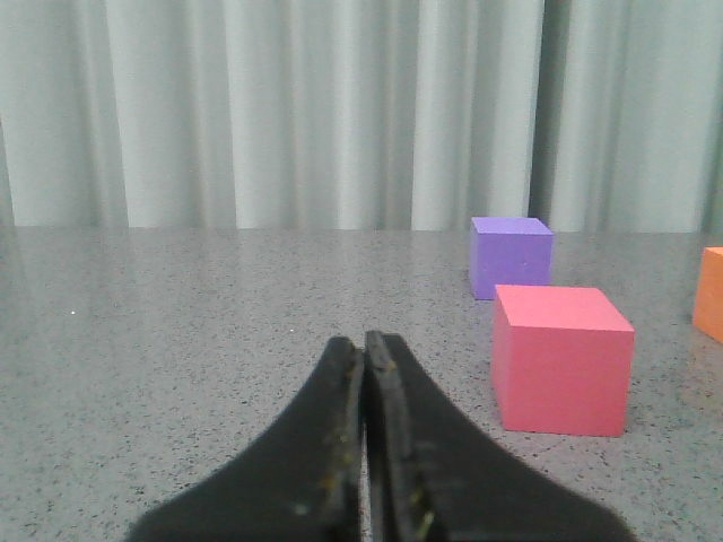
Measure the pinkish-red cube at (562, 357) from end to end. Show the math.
Physical span ~ 8.3 cm
Edge pixels: (558, 433), (566, 286)
Apparent span = sqrt((566 - 558)**2 + (433 - 286)**2) = 147 px
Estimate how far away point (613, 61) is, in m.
0.682
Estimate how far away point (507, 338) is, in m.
0.291
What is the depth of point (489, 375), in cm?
35.5
